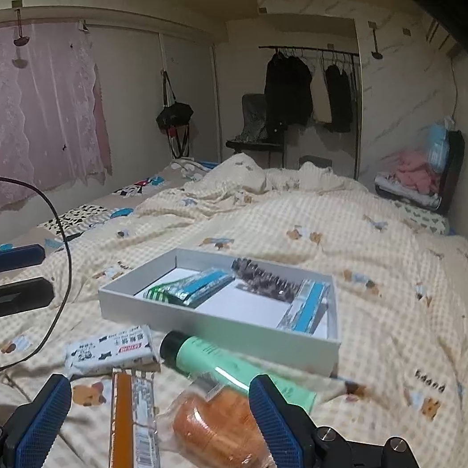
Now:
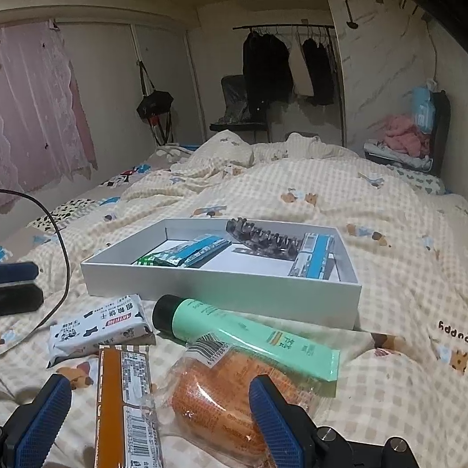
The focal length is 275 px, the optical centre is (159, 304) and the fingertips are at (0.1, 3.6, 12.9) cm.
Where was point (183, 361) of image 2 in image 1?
[185, 393]
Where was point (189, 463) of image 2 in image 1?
out of view
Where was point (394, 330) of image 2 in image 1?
[368, 379]
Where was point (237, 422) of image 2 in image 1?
[223, 445]
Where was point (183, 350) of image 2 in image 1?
[185, 382]
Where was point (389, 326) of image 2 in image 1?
[364, 374]
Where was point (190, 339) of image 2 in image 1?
[191, 373]
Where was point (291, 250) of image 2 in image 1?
[288, 294]
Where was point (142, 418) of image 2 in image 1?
[147, 435]
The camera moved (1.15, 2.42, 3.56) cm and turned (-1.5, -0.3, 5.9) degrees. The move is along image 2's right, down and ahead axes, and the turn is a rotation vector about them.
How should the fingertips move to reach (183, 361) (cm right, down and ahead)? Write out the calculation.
Match in image 1: (185, 393)
Lens distortion: too large to triangulate
Depth ≈ 15.3 cm
Right of the camera = (x - centre x) × depth / focal length = (183 - 159) × 15.3 / 275 = 1.3 cm
Down from the camera = (y - centre y) × depth / focal length = (361 - 304) × 15.3 / 275 = 3.2 cm
From the fingertips = (right, down, depth) - fingertips = (1.3, 3.2, 15.3) - (0.1, 3.6, 12.9) = (1.2, -0.4, 2.4) cm
If I closed now, would that point be between the fingertips? no
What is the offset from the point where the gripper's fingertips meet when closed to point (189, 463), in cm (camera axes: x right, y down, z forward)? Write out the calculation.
Match in image 1: out of view, so can't triangulate
Depth ≈ 12.0 cm
Right of the camera ≈ 1.5 cm
Down from the camera ≈ 7.9 cm
From the fingertips = (right, down, depth) - fingertips = (1.5, 7.9, 12.0) - (0.1, 3.6, 12.9) = (1.4, 4.3, -0.9) cm
If I closed now, would that point be between the fingertips? no
